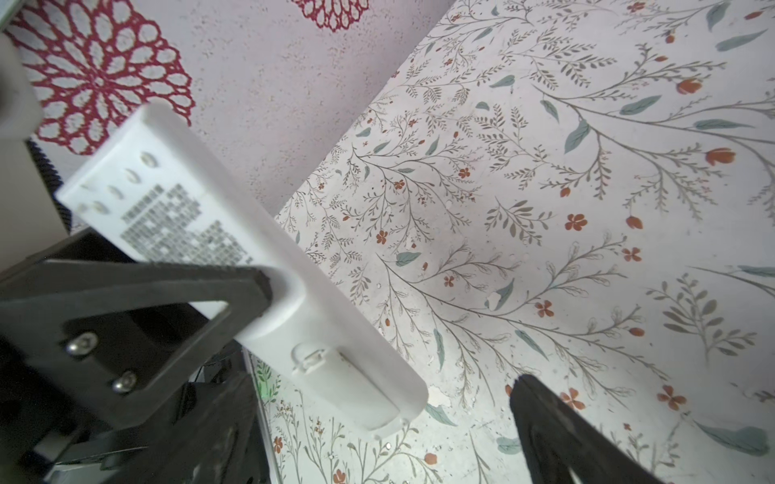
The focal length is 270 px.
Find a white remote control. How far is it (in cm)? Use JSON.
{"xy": [154, 192], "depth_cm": 9.3}
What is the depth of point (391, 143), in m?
0.422
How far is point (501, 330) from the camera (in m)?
0.238
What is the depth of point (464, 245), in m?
0.289
